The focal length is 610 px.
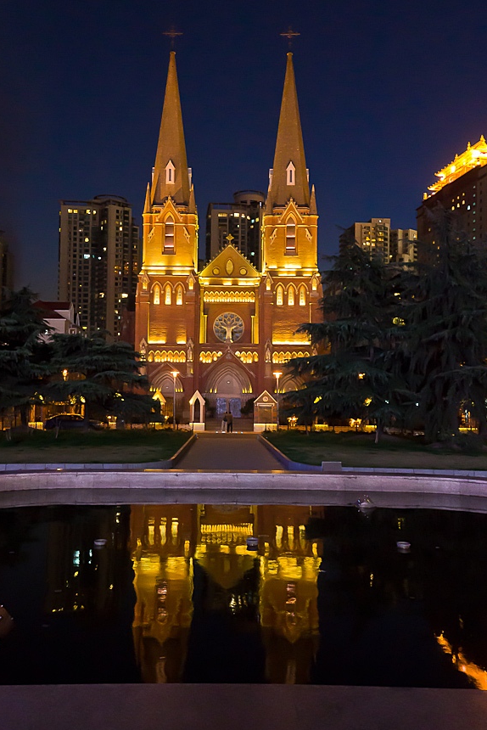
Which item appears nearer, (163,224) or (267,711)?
(267,711)

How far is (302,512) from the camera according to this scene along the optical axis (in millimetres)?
12932

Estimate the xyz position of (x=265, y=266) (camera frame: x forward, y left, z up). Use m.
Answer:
(57.89, -2.05, 9.34)

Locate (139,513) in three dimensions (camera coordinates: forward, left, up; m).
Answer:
(12.59, 2.13, -3.02)

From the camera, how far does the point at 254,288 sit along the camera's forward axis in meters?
58.5

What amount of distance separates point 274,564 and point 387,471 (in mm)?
7450

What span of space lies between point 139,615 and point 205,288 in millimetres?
52795

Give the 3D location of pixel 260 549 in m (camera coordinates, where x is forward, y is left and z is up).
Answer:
(10.07, -0.28, -3.00)

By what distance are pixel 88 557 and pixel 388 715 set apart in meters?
6.62

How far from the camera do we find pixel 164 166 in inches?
2317

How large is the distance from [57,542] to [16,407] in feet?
56.1

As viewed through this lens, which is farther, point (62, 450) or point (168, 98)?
point (168, 98)

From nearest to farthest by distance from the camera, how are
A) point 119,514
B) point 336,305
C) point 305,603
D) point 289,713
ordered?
point 289,713
point 305,603
point 119,514
point 336,305

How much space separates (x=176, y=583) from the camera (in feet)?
27.7

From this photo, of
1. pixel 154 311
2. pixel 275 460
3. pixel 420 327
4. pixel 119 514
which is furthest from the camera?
pixel 154 311

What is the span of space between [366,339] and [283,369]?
23840 millimetres

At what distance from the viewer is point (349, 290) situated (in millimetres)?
30205

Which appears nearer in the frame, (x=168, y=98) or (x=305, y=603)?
(x=305, y=603)

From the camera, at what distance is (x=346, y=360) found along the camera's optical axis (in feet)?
94.2

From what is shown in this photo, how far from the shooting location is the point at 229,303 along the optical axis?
58.8m

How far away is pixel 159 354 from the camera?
2142 inches

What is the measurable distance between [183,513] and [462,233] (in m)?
19.6

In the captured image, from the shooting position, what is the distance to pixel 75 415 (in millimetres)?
41140
